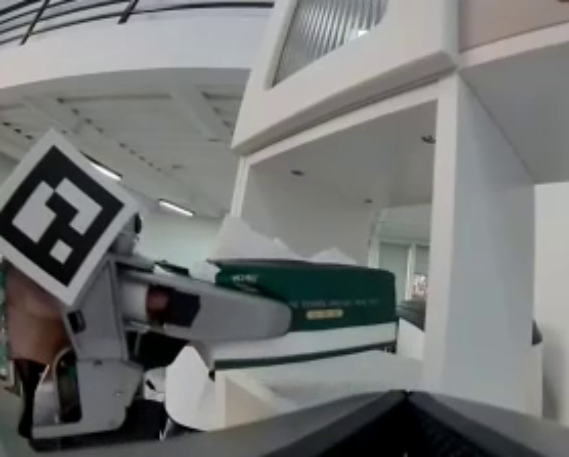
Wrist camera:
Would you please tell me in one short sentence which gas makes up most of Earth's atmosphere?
Nitrogen makes up most of Earth's atmosphere.
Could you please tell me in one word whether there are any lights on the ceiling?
Yes
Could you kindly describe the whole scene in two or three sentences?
A grey gripper-like device is on the left, reaching towards a dark green box with white, paper-like material at its top. The box is by a white shelving unit with an open compartment. Behind it is a bright indoor space with a white ceiling and a curved upper level with a dark railing.
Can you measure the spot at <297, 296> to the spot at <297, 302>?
Around 0.4 centimeters
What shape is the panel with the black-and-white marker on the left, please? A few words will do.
A tilted square
